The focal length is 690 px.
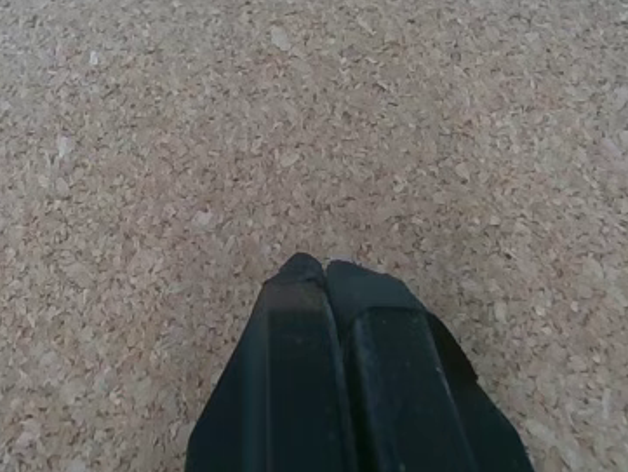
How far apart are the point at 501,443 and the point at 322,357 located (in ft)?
0.07

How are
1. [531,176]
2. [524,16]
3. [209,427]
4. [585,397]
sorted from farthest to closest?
[524,16]
[531,176]
[585,397]
[209,427]

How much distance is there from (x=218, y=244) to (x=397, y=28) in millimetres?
59

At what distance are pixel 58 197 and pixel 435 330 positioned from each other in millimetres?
75

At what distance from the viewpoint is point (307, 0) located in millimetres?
146

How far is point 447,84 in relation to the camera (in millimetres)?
127

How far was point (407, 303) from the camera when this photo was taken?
8.6 cm

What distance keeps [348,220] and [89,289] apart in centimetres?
4.4

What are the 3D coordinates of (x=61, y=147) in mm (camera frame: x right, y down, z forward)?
(-49, -17, 130)

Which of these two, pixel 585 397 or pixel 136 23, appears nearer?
pixel 585 397

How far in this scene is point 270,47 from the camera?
0.14 m

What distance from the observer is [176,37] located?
14.4 cm

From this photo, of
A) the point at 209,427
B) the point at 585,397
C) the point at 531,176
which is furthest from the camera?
the point at 531,176

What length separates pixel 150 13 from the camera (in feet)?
0.49

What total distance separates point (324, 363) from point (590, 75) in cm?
8.2

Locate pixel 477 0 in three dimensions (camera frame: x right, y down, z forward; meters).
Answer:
(0.033, -0.047, 0.139)

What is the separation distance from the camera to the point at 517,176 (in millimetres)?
114

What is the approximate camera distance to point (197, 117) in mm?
130

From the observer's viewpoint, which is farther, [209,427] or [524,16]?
[524,16]

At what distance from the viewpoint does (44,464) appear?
0.314ft

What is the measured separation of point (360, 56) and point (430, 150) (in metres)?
0.03

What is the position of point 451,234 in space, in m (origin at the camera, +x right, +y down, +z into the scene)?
(0.021, 0.000, 0.110)

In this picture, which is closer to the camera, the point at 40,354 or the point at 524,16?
the point at 40,354
